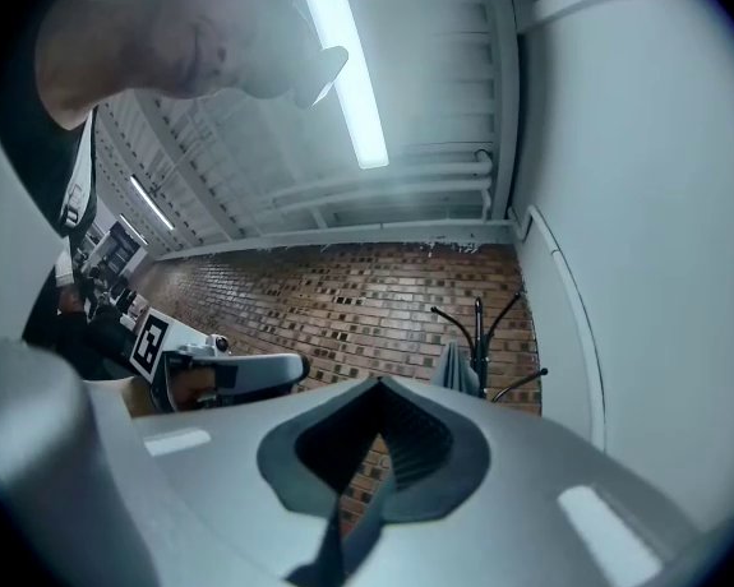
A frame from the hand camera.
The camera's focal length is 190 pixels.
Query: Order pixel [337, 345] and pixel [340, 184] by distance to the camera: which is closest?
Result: Pixel [337, 345]
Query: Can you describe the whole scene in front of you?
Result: Your wide-angle view looks up past grey gripper parts into a room with a brick wall, a plain pale wall and a white ceiling with long strip lights. A person wearing a cap leans in at the upper left, and below them is a hand-held device with a black and white square marker. A black coat stand with something grey hanging on it stands near the brick wall.
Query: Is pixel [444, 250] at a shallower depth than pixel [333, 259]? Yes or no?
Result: Yes
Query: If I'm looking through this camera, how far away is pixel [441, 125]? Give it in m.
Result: 1.00 metres
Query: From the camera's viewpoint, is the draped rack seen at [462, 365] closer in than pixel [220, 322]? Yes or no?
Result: Yes
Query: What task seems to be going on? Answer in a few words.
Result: Someone handling a gripper device
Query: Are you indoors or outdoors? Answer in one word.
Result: Indoors
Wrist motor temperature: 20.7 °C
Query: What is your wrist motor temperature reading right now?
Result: My wrist motor temperature reads 20.7 °C.
